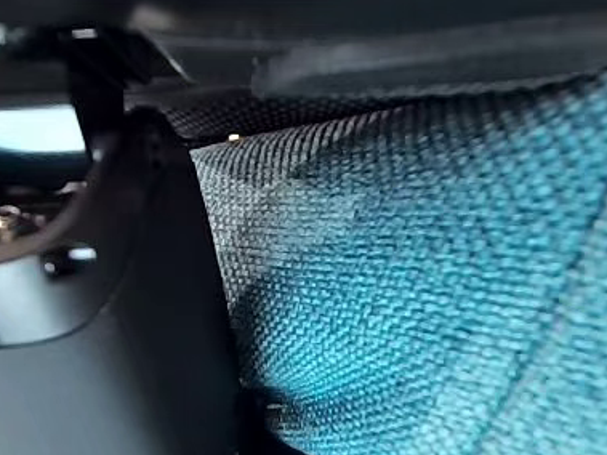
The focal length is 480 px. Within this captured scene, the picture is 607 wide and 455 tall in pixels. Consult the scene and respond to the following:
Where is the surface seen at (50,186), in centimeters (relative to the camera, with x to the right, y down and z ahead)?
(-3.1, -0.5, 5.8)

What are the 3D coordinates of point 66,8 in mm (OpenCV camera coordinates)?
(-25, -23, 52)

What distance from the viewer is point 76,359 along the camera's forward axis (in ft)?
0.180

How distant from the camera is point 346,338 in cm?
6.3

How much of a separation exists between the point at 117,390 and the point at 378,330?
0.111 ft

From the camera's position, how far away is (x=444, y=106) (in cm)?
6.3

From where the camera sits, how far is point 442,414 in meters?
0.058

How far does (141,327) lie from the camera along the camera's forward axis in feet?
0.191

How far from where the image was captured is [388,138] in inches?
2.58

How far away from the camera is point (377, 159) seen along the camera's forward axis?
6.6 centimetres

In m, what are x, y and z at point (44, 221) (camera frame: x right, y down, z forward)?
(-0.029, -0.001, 0.053)

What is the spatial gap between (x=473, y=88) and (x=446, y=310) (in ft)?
0.086

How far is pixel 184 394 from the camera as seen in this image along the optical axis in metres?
0.066

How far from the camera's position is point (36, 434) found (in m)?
0.061

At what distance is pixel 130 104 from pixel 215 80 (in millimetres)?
16

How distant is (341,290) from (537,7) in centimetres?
3.8

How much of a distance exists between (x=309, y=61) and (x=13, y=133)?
3.5 centimetres
